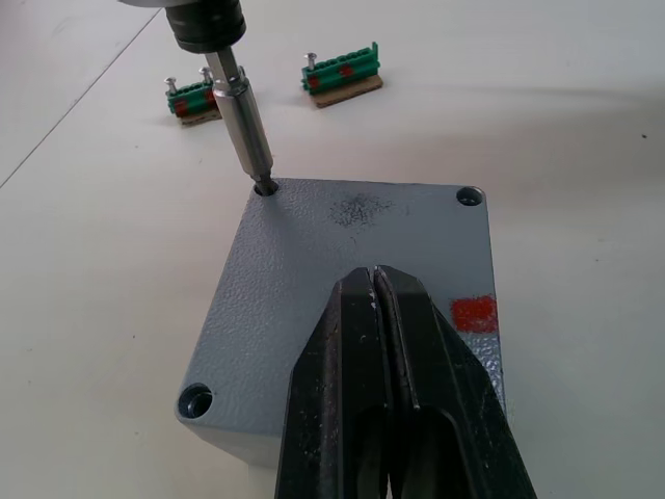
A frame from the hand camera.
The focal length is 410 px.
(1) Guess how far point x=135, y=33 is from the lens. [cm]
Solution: The camera's distance to point x=135, y=33 comes out to 32.7cm.
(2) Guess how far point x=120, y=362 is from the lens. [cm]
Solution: The camera's distance to point x=120, y=362 comes out to 16.3cm.
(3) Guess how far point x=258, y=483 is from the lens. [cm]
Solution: The camera's distance to point x=258, y=483 comes out to 13.3cm.
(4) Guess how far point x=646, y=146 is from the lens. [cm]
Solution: The camera's distance to point x=646, y=146 comes out to 20.8cm.
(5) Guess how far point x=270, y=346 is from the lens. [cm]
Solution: The camera's distance to point x=270, y=346 comes out to 9.8cm.
